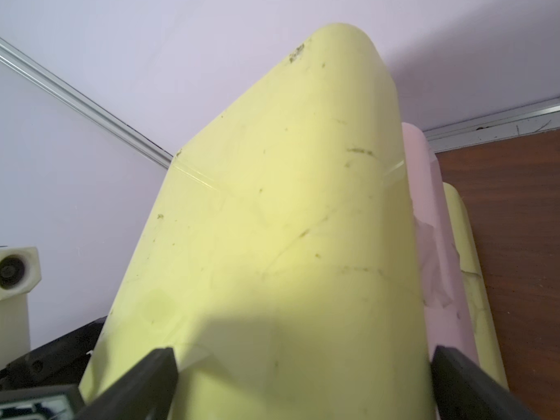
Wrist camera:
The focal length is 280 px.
The depth of the spot at pixel [103, 181] minus the depth of the spot at pixel [555, 353] comes out to forty-nine centimetres.
The camera sees the spot at pixel [144, 389] at a depth of eight centimetres.
The spot at pixel [144, 253] sits twenty centimetres from the camera.
In this image, the depth of the spot at pixel [520, 261] is roughly twenty-two centimetres.
